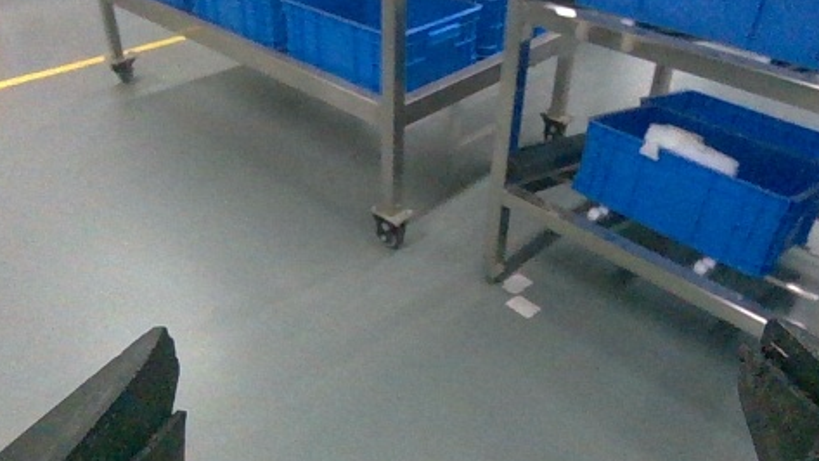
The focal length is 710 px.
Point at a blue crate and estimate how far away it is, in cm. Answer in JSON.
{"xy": [743, 220], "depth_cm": 125.6}
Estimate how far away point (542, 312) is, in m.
1.56
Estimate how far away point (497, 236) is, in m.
1.57
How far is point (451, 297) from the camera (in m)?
1.59
